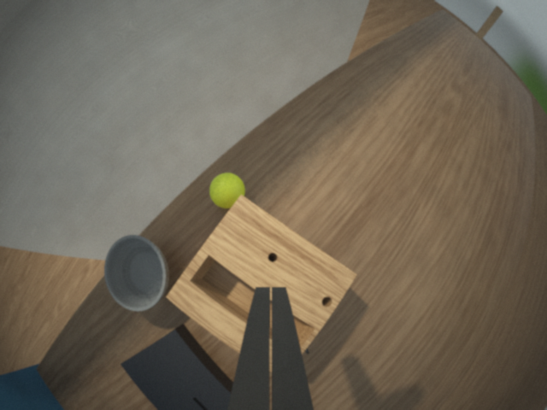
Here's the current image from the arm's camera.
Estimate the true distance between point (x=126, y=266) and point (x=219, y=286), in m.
0.135 m

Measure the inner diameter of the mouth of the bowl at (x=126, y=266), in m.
0.082 m

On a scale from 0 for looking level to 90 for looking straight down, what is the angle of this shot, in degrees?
75 degrees

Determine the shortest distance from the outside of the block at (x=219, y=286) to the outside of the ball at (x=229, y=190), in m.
0.010 m

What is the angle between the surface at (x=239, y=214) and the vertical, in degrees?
90 degrees

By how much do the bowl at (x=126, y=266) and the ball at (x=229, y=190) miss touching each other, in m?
0.085 m

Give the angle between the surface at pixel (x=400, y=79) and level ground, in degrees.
0 degrees

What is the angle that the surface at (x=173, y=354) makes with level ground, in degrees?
0 degrees

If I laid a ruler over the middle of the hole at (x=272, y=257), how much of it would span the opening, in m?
0.008 m

